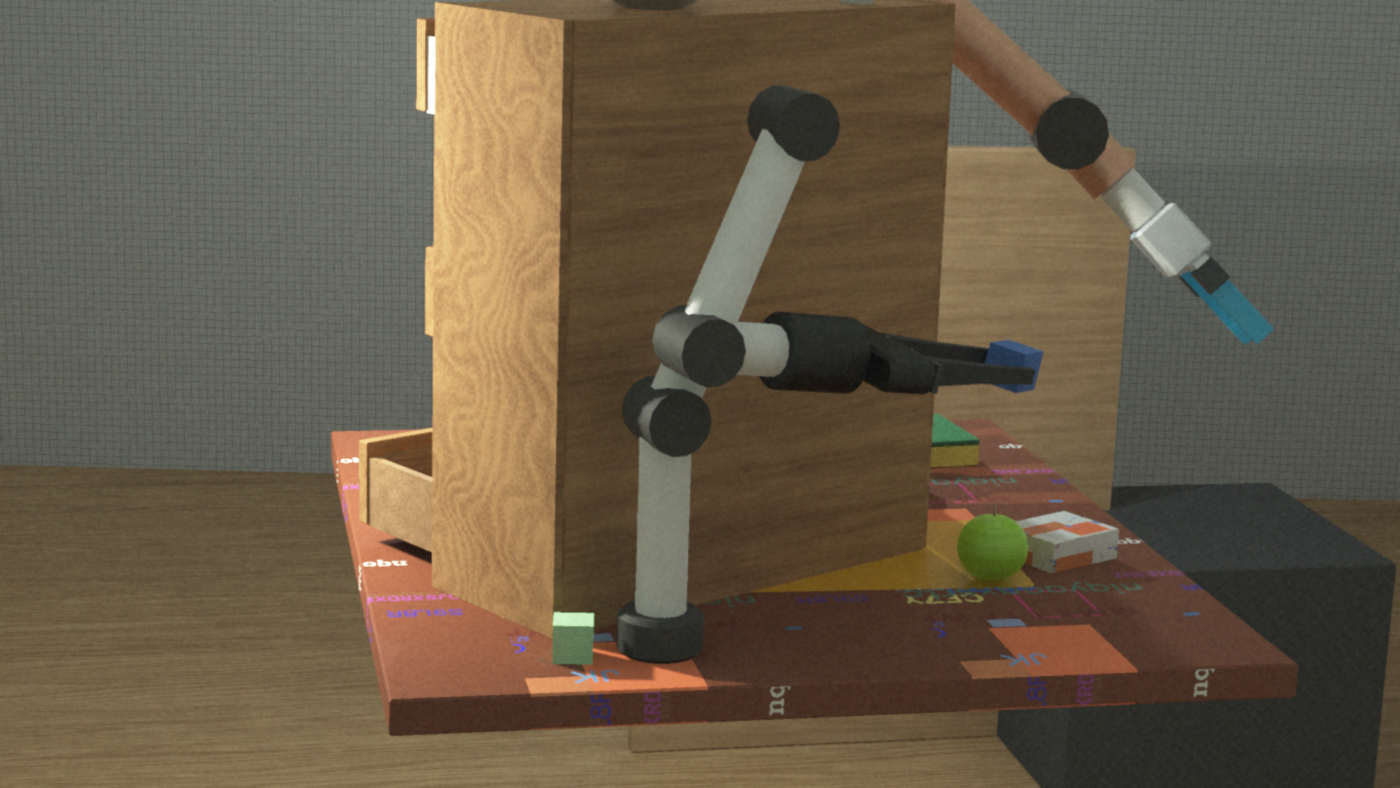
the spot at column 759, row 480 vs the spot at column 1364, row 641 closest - The spot at column 759, row 480
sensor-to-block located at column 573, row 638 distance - 6 feet
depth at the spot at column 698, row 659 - 6 feet
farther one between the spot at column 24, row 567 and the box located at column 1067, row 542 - The spot at column 24, row 567
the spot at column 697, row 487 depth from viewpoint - 7 feet
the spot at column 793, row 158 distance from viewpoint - 6 feet
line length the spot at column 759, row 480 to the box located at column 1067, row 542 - 1 foot
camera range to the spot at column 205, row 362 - 19 feet
